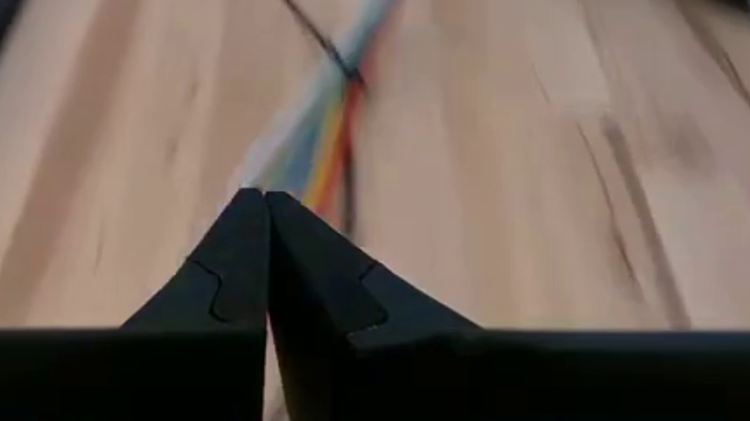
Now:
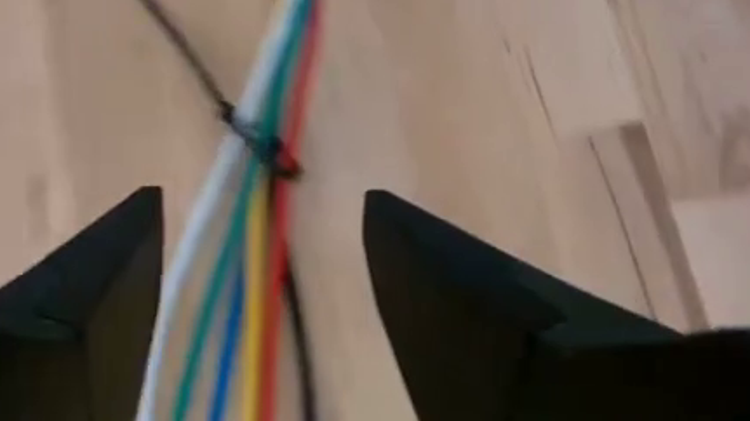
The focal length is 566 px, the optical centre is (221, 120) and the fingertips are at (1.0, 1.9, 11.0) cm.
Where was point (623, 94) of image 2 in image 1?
[601, 88]
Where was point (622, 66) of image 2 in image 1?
[601, 78]
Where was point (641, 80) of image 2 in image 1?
[615, 88]
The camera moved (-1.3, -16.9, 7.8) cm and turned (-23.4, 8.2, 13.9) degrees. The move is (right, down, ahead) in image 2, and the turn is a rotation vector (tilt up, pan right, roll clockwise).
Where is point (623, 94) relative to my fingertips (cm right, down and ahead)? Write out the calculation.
Match in image 1: (601, 88)
Lens distortion: small
Corrected for the turn = (601, 88) rotated by (23.4, -8.2, -13.9) degrees = (489, -240)
Parallax in y = -240 - 94 = -334 px
Pixels from centre = -240 - 120 = -360 px
Depth = (focal length * move down - pixels from centre * move ahead) / parallax = (566 * (-16.9) - (-360) * 7.8) / (-334) = (-9565.4 - (-2808)) / (-334) = -6757.4 / (-334) = 20.2 cm
Right of the camera ~ 14.5 cm
Down from the camera ~ -0.9 cm
From the fingertips = (right, down, depth) - fingertips = (14.5, -0.9, 20.2) - (1.0, 1.9, 11.0) = (13.5, -2.8, 9.2) cm
Between the fingers? no
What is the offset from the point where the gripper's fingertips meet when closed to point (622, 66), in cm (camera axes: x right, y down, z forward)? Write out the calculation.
Match in image 1: (601, 78)
Lens distortion: small
Corrected for the turn = (601, 78) rotated by (23.4, -8.2, -13.9) degrees = (489, -252)
Parallax in y = -252 - 66 = -318 px
Pixels from centre = -252 - 120 = -372 px
Depth = (focal length * move down - pixels from centre * move ahead) / parallax = (566 * (-16.9) - (-372) * 7.8) / (-318) = (-9565.4 - (-2901.6)) / (-318) = -6663.8 / (-318) = 21.0 cm
Right of the camera = (x - centre x) * depth / focal length = (622 - 221) * 21.0 / 566 = 14.9 cm
Down from the camera = (y - centre y) * depth / focal length = (66 - 120) * 21.0 / 566 = -2.0 cm
From the fingertips = (right, down, depth) - fingertips = (14.9, -2.0, 21.0) - (1.0, 1.9, 11.0) = (13.9, -3.9, 10.0) cm
Between the fingers? no
